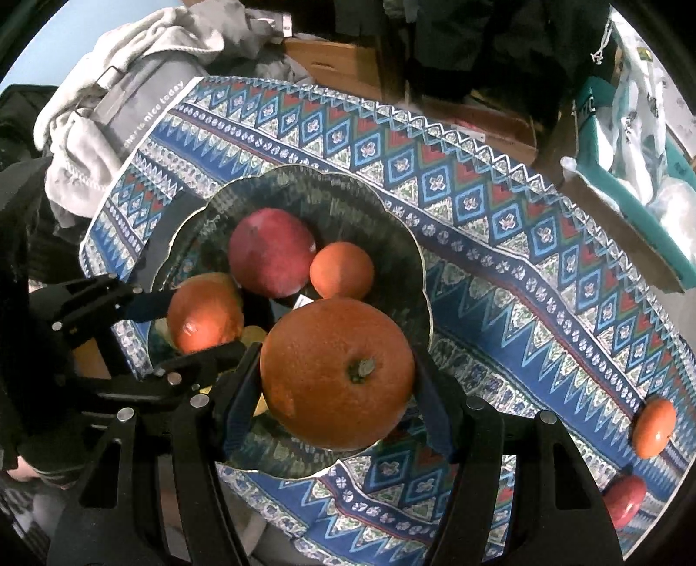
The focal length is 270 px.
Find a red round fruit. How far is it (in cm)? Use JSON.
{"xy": [272, 254], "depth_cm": 18.5}
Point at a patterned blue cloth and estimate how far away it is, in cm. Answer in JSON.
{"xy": [544, 315], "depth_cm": 15.6}
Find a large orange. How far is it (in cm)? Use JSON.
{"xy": [337, 362], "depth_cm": 8.5}
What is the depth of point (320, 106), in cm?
24.9
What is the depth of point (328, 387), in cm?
8.2
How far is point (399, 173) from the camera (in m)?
0.224
